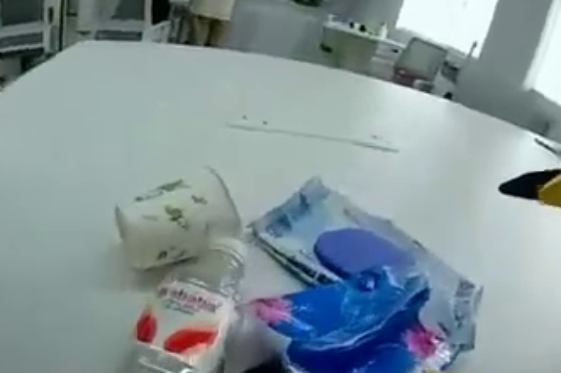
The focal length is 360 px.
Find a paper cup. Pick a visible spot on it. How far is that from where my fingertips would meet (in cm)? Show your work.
Where the fingertips would meet: at (277, 359), depth ≈ 12.4 cm
Paper cup: at (168, 224), depth ≈ 24.1 cm
Ahead = object depth − fingertip depth = 24.1 − 12.4 = 11.7 cm
Right of the fingertips ≈ -7.8 cm
Down from the fingertips ≈ -4.8 cm
Straight-line distance = √(ahead² + right² + down²) = √(11.7² + (-7.8)² + (-4.8)²) = 14.9 cm
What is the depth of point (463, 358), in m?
0.260
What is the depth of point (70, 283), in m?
0.234
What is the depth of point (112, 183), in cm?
34.2
